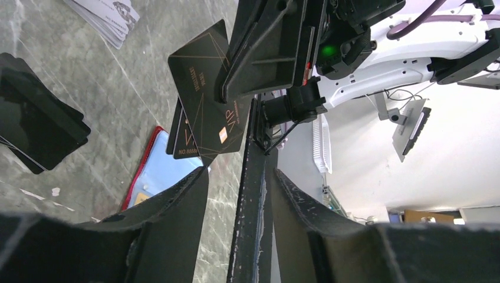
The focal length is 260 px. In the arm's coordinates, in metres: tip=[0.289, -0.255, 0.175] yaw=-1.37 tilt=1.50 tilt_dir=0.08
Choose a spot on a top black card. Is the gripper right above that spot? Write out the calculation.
Top black card: pixel (198, 62)
Spot straight below the gripper: (90, 213)
Offset right in the picture ~ -0.043 m (as if seen from straight overhead; perspective puts the point's pixel right of the landing spot)
Offset up in the picture ~ 0.052 m
Picture right, in the arm's axes = (cos(yaw), sin(yaw)) = (cos(-1.37), sin(-1.37)) = (0.199, -0.980)
Picture up, in the arm's axes = (-sin(yaw), cos(yaw)) = (0.980, 0.199)
Move = offset right * picture right + offset up * picture up = -0.043 * (0.199, -0.980) + 0.052 * (0.980, 0.199) = (0.042, 0.052) m
Target = tip + move = (0.289, -0.255) + (0.042, 0.052) = (0.331, -0.203) m
Distance to move = sqrt(0.042**2 + 0.052**2) = 0.067 m
Lined up (within 0.02 m)? 0.067 >= 0.02, so no
